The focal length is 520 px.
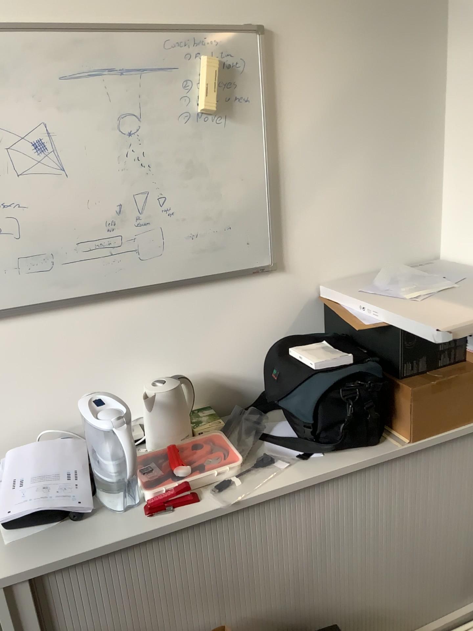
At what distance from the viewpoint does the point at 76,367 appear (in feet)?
4.96

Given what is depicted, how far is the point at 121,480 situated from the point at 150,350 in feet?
1.45

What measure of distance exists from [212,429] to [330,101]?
1075 millimetres

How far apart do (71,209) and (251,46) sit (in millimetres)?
685

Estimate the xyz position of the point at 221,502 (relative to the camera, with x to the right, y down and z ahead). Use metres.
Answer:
(-0.03, 0.48, 1.30)

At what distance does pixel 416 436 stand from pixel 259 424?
469 millimetres

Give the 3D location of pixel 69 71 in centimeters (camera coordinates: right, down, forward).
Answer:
(-42, -59, 131)

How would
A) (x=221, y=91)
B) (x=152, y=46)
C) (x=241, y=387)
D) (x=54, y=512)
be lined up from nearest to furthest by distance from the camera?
(x=54, y=512) → (x=152, y=46) → (x=221, y=91) → (x=241, y=387)

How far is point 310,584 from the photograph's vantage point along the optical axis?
150cm

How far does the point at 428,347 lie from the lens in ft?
4.99

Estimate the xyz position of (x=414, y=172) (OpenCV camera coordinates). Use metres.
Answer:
(0.62, -0.47, 1.83)

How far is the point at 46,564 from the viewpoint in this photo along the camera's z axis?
3.77ft

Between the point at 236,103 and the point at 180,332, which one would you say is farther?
the point at 180,332

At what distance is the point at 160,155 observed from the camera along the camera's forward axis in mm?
1449

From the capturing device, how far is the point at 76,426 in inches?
60.8

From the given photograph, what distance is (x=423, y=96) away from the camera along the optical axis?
176 centimetres

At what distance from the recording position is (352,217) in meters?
1.77

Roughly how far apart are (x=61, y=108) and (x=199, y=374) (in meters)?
0.87

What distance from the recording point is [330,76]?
1613 millimetres

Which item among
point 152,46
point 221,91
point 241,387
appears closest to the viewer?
point 152,46

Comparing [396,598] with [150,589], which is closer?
[150,589]

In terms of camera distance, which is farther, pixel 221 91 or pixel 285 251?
pixel 285 251

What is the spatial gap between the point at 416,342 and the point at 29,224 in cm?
111
